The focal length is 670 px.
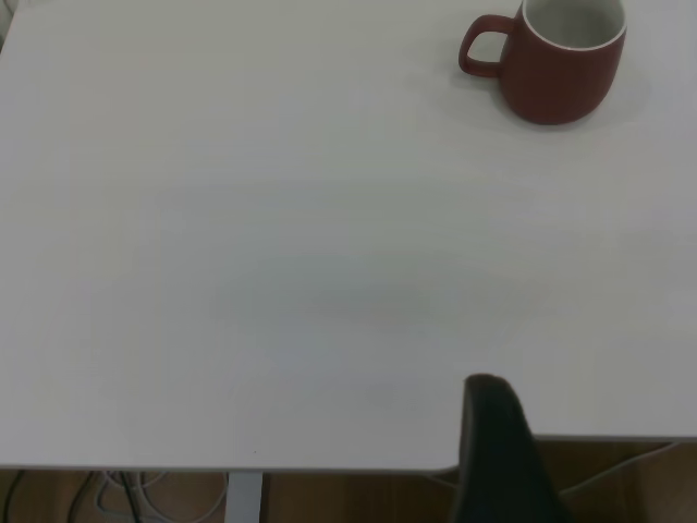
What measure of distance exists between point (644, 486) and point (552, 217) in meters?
1.020

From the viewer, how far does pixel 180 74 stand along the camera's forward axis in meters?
0.604

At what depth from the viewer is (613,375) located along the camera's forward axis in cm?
47.3

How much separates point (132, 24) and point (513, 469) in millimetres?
642

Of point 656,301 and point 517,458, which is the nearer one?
point 517,458

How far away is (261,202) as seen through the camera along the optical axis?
0.543 metres

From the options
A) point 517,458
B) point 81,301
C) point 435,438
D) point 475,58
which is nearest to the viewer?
point 517,458

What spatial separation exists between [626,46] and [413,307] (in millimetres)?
318

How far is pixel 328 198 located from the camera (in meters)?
0.543

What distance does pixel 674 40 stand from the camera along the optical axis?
601 mm

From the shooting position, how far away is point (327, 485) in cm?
133.8

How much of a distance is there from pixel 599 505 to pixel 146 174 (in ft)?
3.740

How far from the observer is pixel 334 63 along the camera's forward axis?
1.980 ft

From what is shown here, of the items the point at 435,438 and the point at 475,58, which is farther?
the point at 475,58

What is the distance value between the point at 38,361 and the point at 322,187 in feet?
0.822

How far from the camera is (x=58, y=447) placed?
0.464 meters

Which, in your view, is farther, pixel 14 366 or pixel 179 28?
pixel 179 28

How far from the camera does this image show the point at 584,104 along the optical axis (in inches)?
21.27

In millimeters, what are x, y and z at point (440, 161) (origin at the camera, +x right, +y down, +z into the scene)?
(70, -90, 554)

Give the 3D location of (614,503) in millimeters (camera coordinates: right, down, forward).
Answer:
(507, 461, 1321)

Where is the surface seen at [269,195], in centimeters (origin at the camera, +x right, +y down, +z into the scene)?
(-7.1, -6.1, 54.6)

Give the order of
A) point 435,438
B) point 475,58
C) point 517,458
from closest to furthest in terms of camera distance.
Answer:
point 517,458 → point 435,438 → point 475,58
